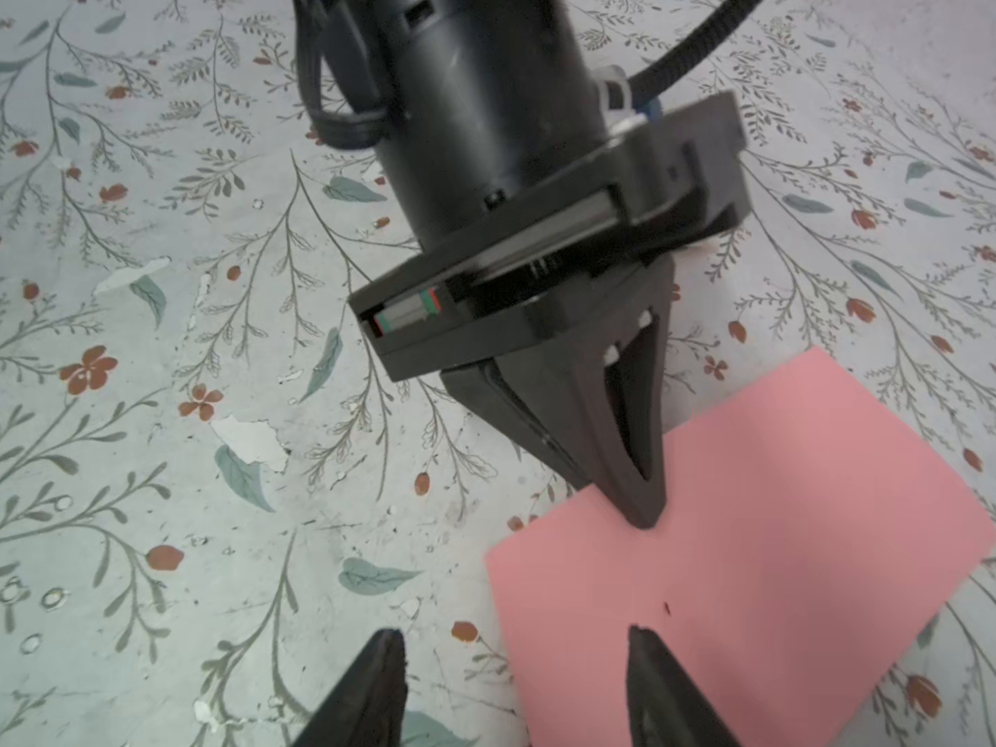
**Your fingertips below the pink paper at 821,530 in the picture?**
Yes.

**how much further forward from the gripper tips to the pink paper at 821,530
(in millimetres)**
74 millimetres.

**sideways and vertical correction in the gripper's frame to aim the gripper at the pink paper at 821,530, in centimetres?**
Right: 11.9 centimetres; down: 3.8 centimetres.

